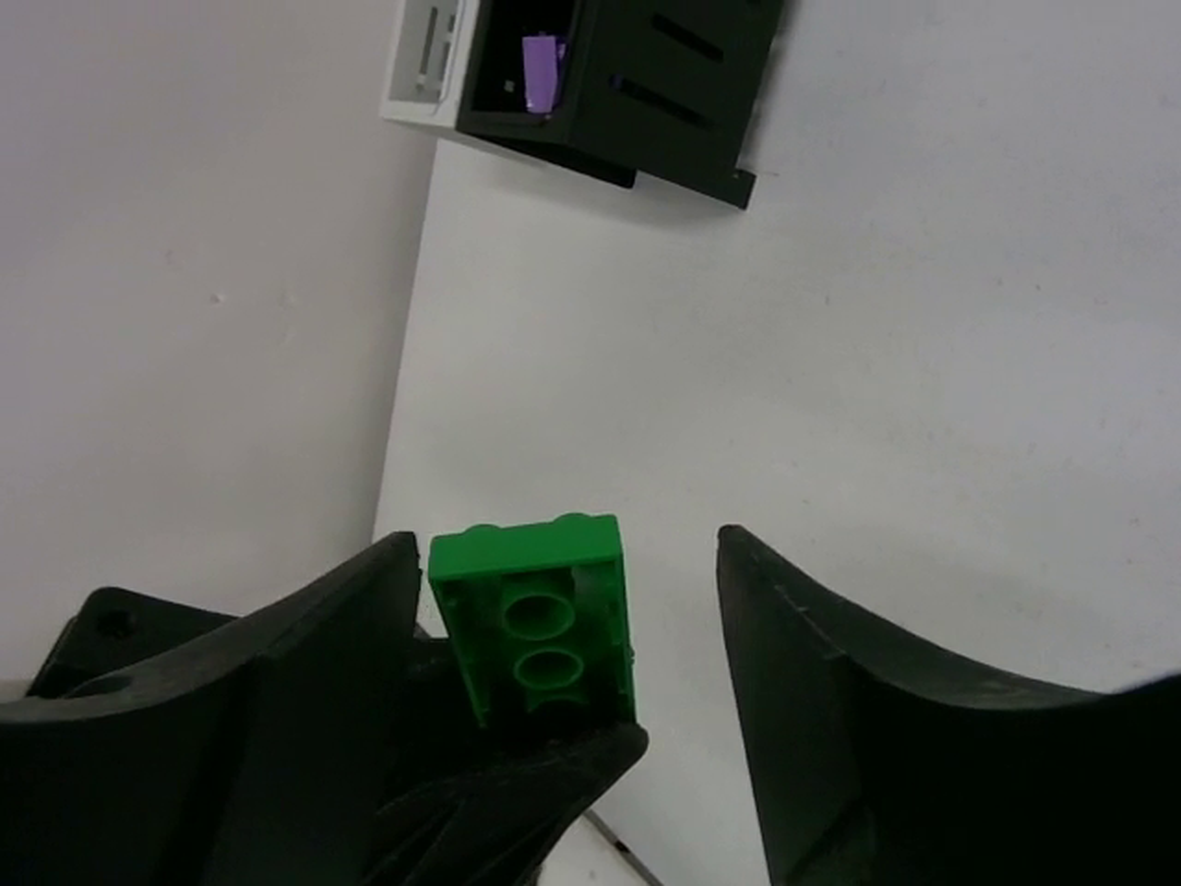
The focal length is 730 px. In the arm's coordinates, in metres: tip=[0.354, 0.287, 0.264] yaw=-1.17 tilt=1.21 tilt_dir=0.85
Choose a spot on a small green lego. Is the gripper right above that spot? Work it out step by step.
Small green lego: at (530, 598)
Going straight down, the gripper lands at: (1011, 535)
Offset right in the image ≈ 0.012 m (measured parallel to the ground, though from here the point appears left of the landing spot)
Offset up in the image ≈ -0.010 m
Image right, in the arm's axes = (cos(yaw), sin(yaw)) = (cos(-1.17), sin(-1.17)) = (0.390, -0.921)
Image up, in the arm's axes = (-sin(yaw), cos(yaw)) = (0.921, 0.390)
Move = offset right × image right + offset up × image up = 0.012 × (0.390, -0.921) + (-0.010) × (0.921, 0.390) = (-0.005, -0.015) m
New position = tip + move = (0.354, 0.287) + (-0.005, -0.015) = (0.349, 0.272) m
Distance to move = √((-0.005)² + (-0.015)²) = 0.016 m
Lined up (within 0.02 m)? 0.016 < 0.02, so yes
